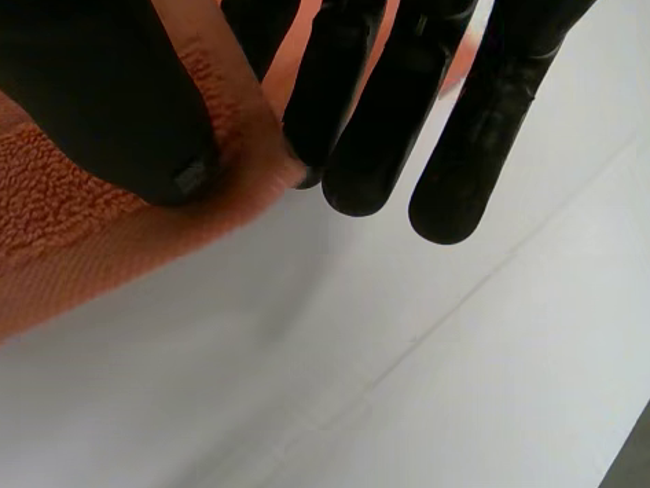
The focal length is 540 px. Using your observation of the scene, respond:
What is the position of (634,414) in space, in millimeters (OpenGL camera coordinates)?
(177, -98, -328)

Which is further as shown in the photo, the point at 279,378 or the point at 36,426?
the point at 279,378

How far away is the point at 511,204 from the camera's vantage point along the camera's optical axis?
0.30 meters

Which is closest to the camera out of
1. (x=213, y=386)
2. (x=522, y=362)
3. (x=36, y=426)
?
(x=36, y=426)

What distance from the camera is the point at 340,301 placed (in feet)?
0.76

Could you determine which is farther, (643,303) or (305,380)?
(643,303)

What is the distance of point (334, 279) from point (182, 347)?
72 mm

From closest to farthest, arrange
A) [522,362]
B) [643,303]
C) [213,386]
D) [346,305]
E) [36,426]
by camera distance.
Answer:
[36,426]
[213,386]
[346,305]
[522,362]
[643,303]

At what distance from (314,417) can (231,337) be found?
47 millimetres

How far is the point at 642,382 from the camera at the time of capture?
338 millimetres

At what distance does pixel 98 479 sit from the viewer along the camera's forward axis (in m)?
0.17

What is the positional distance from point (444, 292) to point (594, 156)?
0.551 feet

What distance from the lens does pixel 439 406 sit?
9.79 inches

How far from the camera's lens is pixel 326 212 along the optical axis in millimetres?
236

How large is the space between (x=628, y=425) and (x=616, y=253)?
0.10 meters

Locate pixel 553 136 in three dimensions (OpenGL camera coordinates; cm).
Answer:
(13.7, 6.5, -33.6)

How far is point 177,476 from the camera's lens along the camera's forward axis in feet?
0.60

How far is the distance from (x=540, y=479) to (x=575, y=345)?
0.07 meters

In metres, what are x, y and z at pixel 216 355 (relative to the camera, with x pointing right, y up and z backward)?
(-0.040, -0.040, -0.195)

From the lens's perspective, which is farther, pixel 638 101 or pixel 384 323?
pixel 638 101

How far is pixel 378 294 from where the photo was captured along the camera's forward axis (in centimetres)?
24.2

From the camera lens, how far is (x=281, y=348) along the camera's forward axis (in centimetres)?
21.0

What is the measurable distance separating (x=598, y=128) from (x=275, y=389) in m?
0.29
